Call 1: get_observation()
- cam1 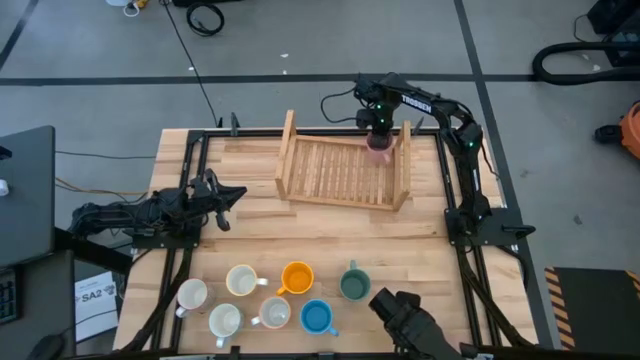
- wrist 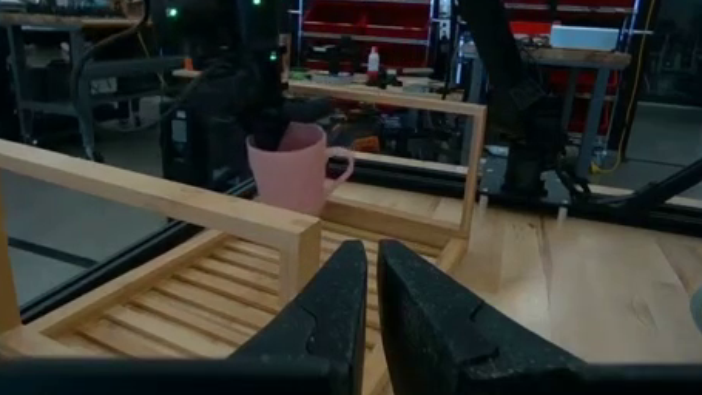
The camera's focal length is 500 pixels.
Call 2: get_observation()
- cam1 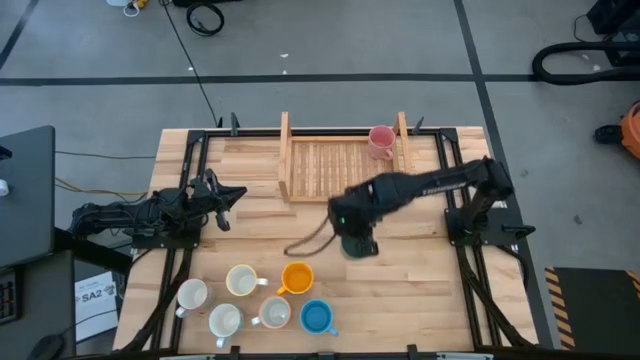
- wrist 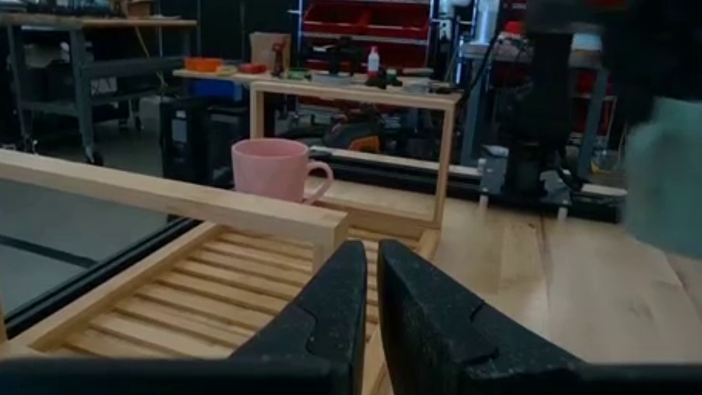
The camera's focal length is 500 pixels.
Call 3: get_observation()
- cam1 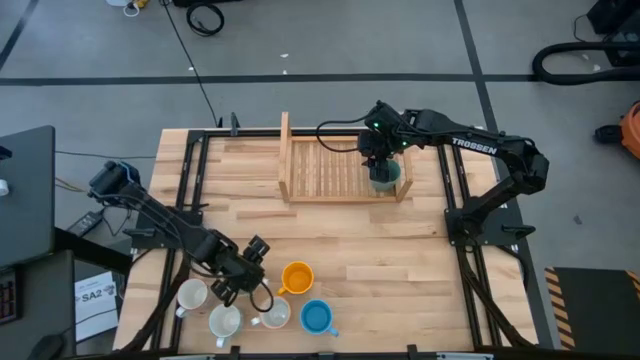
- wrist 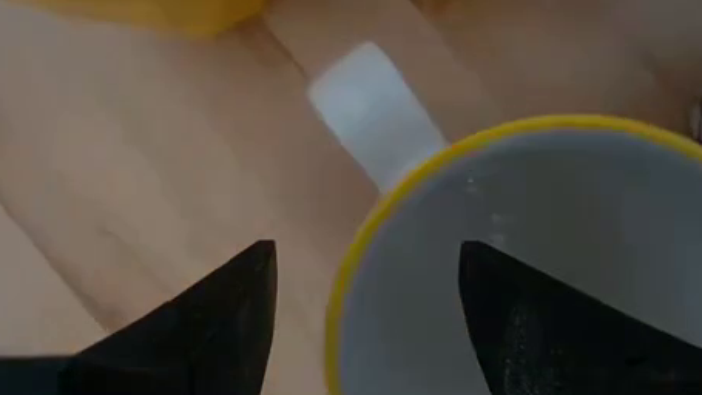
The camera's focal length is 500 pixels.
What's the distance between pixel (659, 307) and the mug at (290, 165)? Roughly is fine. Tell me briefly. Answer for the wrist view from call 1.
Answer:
roughly 389 millimeters
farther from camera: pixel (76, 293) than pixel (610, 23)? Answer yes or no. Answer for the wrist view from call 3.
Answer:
Yes.
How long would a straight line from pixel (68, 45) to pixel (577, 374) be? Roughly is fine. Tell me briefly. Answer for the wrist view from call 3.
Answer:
Close to 217 millimeters.
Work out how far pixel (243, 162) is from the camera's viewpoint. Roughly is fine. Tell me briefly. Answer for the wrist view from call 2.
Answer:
The camera is 552 millimeters from pixel (243, 162).
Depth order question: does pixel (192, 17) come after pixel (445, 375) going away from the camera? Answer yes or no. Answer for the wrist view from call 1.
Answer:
Yes.
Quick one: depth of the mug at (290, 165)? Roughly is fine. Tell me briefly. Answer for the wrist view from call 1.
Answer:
Looks like 521 millimeters.
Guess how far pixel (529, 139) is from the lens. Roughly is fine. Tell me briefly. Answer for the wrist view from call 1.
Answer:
It's about 693 millimeters away.
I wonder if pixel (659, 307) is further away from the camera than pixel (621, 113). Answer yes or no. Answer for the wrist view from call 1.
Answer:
No.
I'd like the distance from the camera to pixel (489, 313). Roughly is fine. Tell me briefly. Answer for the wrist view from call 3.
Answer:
It's roughly 93 millimeters from the lens.
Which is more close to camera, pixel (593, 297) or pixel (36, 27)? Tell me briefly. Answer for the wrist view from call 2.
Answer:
Pixel (593, 297), it seems.
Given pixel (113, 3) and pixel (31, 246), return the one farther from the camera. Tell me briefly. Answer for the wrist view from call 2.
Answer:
Pixel (113, 3) is further away.
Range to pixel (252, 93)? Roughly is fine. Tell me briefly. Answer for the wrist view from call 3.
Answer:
Close to 196 millimeters.
